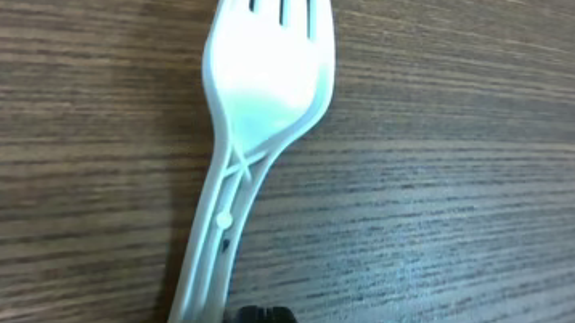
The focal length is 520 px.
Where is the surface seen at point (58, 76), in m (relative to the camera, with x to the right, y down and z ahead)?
(-0.041, -0.015, 0.091)

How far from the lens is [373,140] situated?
12.8 cm

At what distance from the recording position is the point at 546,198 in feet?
0.528

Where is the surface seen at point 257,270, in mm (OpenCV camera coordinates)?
(-6, 22, 105)

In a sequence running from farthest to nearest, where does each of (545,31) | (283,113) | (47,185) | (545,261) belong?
1. (545,31)
2. (545,261)
3. (283,113)
4. (47,185)

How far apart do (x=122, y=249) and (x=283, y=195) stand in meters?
0.036

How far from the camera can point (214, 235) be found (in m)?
0.100

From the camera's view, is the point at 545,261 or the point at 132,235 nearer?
the point at 132,235

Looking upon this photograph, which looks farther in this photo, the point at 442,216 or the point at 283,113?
the point at 442,216

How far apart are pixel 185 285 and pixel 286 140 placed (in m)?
0.036

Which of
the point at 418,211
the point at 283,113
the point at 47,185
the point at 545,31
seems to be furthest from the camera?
the point at 545,31

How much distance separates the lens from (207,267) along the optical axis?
98mm

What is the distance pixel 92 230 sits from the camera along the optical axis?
0.090 m

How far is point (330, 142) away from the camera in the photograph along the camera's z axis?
0.396ft

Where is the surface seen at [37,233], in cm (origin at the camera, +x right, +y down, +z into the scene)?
(-4.2, 1.2, 8.5)

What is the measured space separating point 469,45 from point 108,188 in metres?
0.113

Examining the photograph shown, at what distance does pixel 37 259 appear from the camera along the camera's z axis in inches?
3.33

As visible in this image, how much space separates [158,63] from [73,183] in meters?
0.029

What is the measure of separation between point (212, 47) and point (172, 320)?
52 millimetres

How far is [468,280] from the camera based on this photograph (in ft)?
0.447

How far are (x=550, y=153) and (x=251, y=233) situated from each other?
109 millimetres

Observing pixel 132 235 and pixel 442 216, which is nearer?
pixel 132 235

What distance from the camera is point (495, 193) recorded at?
0.486 feet
